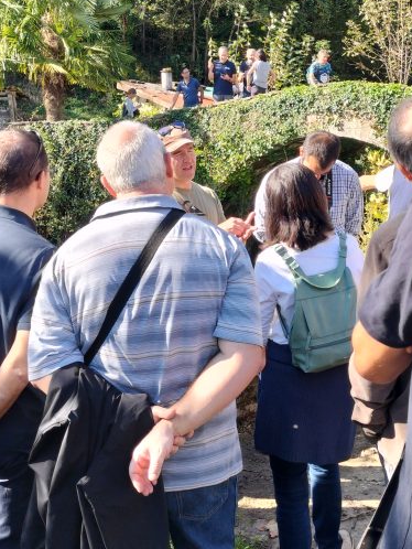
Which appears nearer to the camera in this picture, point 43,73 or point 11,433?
point 11,433

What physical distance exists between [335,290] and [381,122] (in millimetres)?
9775

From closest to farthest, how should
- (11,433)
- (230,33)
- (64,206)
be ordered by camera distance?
(11,433)
(64,206)
(230,33)

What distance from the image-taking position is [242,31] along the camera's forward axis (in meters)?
21.1

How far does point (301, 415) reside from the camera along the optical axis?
2923mm

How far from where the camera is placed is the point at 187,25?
3134 centimetres

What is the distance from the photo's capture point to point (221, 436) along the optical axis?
2303 millimetres

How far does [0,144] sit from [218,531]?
1507 millimetres

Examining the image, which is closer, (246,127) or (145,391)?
(145,391)

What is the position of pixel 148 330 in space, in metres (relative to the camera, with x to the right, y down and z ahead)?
(-0.16, 0.16, 2.15)

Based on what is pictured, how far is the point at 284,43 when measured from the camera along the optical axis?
19340mm

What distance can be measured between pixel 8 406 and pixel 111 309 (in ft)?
2.31

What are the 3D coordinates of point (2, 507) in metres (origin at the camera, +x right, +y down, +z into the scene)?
(-0.71, 0.82, 2.71)

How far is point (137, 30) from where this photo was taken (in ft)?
105

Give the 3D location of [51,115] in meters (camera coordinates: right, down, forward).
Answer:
(-3.58, -3.73, 17.52)

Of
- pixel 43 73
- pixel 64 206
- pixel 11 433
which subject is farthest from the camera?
pixel 43 73

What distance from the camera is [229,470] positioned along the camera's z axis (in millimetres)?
2328

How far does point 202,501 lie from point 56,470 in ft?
1.52

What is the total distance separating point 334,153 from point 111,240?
8.85 ft

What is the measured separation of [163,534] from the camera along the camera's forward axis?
2.21 m

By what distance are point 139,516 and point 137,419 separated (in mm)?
297

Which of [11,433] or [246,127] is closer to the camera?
[11,433]

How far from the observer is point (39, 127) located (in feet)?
43.5
